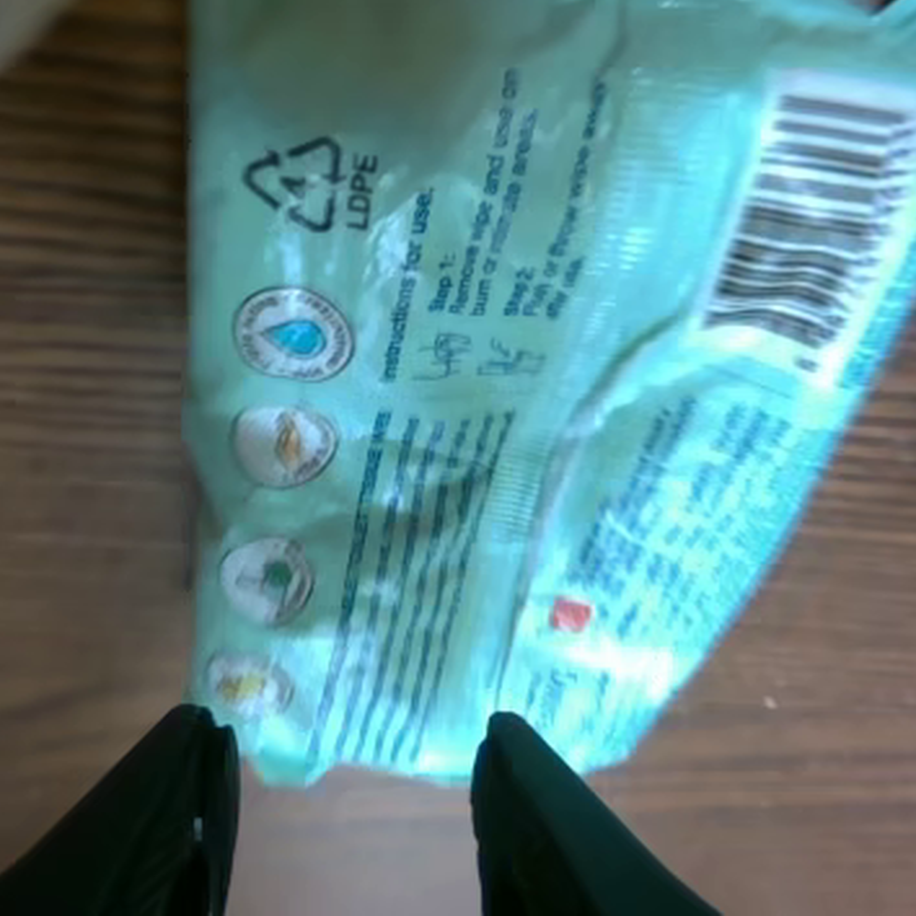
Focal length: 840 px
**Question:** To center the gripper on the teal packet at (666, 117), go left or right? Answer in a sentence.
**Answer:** Aligning the TCP with the teal packet at (666, 117) requires a shift to the right.

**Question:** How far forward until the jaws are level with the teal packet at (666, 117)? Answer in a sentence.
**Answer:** Along where the gripper points, the separation between its tips and the teal packet at (666, 117) is 1.9 cm.

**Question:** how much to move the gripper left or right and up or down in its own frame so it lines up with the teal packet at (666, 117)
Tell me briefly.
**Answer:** You'd move 3.3 cm to the right and 6.5 cm up.

